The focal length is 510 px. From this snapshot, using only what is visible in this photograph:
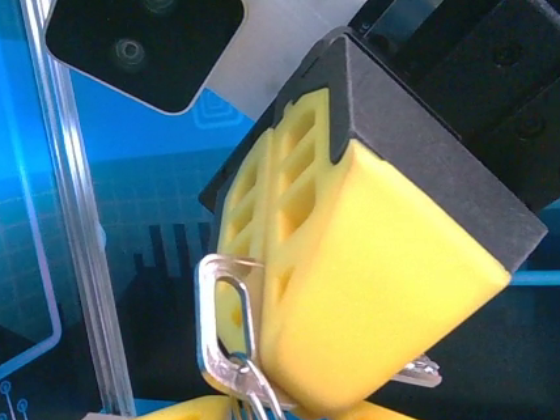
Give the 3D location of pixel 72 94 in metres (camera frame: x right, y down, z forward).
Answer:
(-0.318, -0.176, 0.780)

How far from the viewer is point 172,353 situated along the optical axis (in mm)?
828

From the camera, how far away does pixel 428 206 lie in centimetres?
7.9

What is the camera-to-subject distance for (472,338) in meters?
0.665

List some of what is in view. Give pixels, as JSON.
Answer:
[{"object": "silver key", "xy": [221, 317]}]

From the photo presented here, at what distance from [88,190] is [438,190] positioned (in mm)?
786

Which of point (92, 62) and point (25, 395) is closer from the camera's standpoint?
point (92, 62)

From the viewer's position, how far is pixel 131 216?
0.797 meters

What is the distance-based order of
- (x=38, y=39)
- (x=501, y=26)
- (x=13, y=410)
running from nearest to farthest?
(x=501, y=26) < (x=13, y=410) < (x=38, y=39)

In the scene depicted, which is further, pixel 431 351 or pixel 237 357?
pixel 431 351

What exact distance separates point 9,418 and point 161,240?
325mm

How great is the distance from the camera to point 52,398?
74.7cm

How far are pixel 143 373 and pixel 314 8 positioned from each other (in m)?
0.829

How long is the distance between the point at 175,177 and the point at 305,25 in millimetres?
636

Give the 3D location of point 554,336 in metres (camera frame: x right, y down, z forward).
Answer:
(0.342, 0.159, 0.632)

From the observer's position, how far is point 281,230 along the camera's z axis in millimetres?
88

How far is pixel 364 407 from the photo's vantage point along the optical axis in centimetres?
8.1

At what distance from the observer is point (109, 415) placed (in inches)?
31.72
